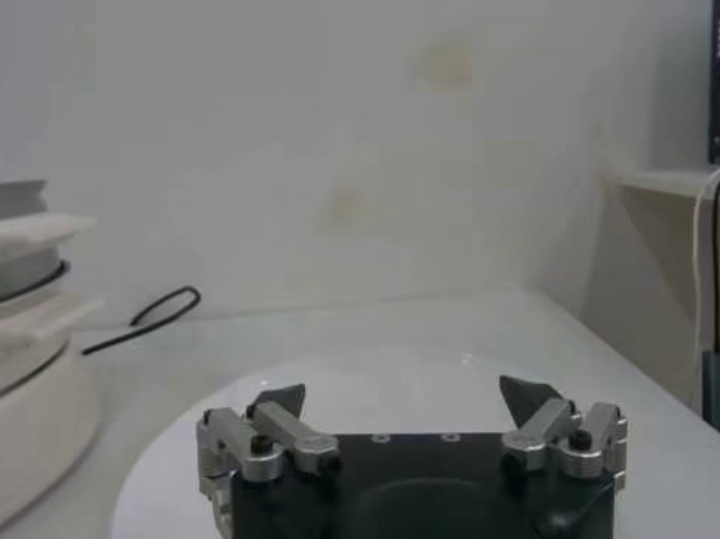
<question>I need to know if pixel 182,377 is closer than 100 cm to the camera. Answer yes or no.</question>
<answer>yes</answer>
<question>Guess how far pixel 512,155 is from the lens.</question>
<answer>66.5 cm</answer>
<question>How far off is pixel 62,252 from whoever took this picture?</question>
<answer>69.4 cm</answer>
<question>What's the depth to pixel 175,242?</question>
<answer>69.0 cm</answer>
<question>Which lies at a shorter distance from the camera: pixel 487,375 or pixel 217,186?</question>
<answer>pixel 487,375</answer>
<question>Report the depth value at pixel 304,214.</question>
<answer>68.1 cm</answer>
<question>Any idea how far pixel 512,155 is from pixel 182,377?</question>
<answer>50.8 cm</answer>
